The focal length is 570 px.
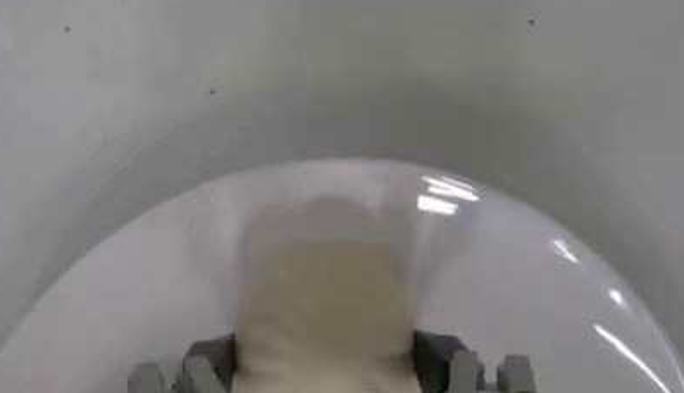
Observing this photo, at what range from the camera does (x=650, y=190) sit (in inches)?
11.18

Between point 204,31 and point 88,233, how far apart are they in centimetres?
10.6

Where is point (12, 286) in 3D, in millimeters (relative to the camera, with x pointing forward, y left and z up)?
(238, 143, -39)

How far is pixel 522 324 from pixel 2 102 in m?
0.25

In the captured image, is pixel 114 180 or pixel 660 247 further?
pixel 660 247

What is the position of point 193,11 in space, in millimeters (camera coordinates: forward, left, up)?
(265, 69, 86)

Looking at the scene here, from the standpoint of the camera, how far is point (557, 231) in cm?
25.7

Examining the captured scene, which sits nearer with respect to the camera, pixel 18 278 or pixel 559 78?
pixel 18 278

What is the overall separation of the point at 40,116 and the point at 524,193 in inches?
8.87

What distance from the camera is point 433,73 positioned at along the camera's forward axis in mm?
277

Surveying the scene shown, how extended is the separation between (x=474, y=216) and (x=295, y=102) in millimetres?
96

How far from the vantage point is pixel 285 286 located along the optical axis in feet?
0.82

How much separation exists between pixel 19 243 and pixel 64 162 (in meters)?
0.04

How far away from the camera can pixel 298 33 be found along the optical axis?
0.27 metres

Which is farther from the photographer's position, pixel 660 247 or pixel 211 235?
pixel 660 247

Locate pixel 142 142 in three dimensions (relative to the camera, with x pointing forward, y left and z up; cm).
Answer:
(25.4, 9.0, 2.4)

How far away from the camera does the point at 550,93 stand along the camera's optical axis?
284mm

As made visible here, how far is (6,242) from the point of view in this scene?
240 millimetres

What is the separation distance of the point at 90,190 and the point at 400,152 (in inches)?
5.58

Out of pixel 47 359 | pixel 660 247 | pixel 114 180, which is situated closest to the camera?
pixel 47 359

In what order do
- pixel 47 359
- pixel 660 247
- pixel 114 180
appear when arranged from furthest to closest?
pixel 660 247 > pixel 114 180 > pixel 47 359

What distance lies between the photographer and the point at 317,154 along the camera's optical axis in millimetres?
265

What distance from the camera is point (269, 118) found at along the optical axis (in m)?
0.26
